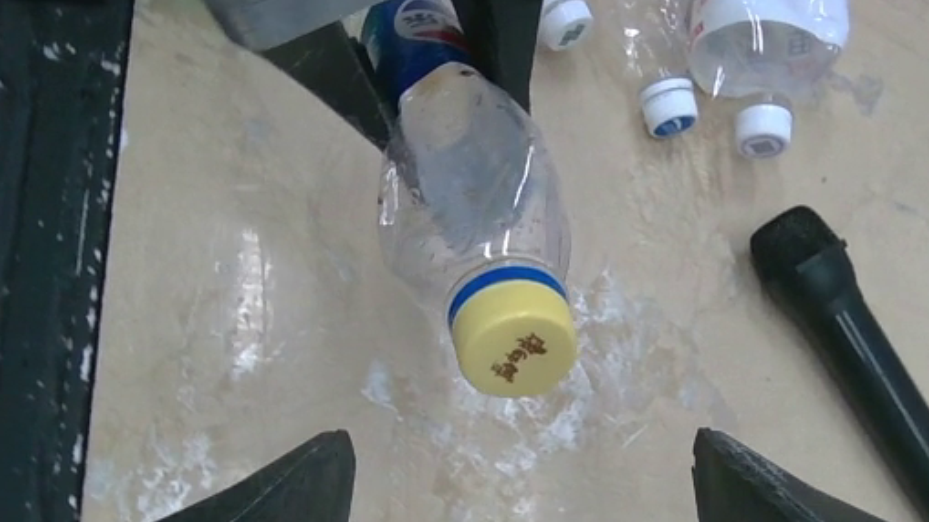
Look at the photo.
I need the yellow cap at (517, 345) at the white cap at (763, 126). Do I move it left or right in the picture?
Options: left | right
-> right
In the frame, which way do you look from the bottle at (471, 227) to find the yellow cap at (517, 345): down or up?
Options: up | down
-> down
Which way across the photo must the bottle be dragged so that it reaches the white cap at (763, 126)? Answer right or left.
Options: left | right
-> right
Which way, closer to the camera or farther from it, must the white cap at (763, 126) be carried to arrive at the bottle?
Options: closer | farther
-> closer
